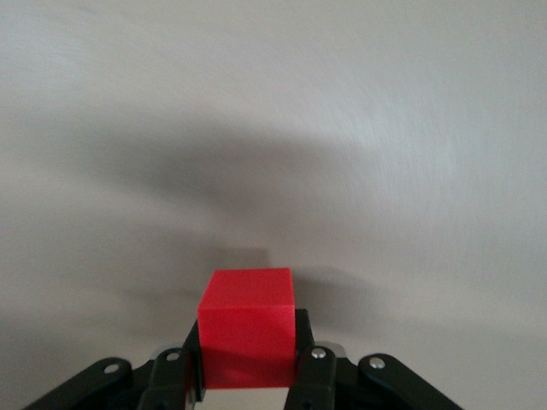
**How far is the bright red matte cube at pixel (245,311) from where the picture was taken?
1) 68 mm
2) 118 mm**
2

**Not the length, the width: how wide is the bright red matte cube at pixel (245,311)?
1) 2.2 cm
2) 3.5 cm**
2

